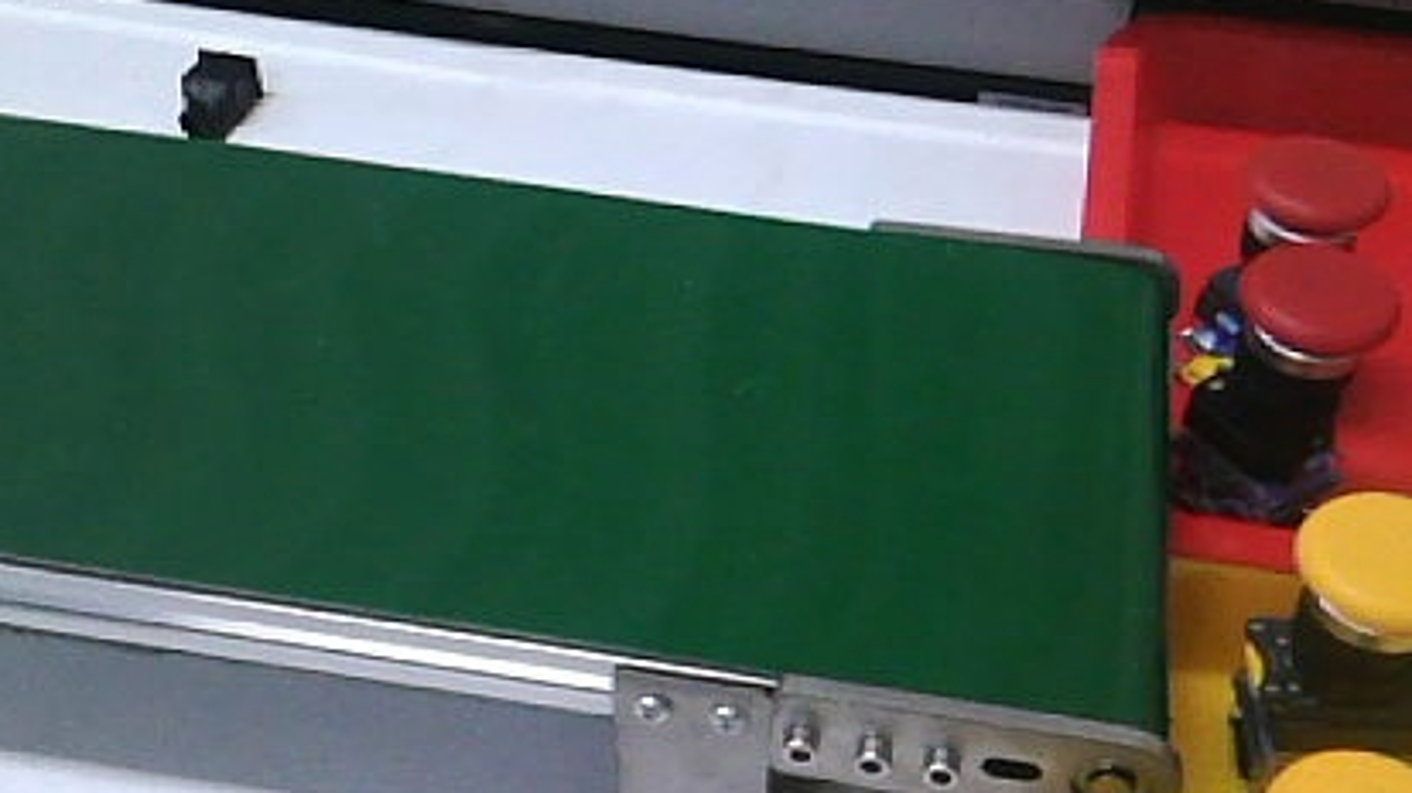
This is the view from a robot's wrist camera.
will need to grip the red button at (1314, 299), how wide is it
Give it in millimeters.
Probably around 36 mm.

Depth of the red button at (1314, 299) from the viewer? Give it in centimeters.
The depth is 40.5 cm.

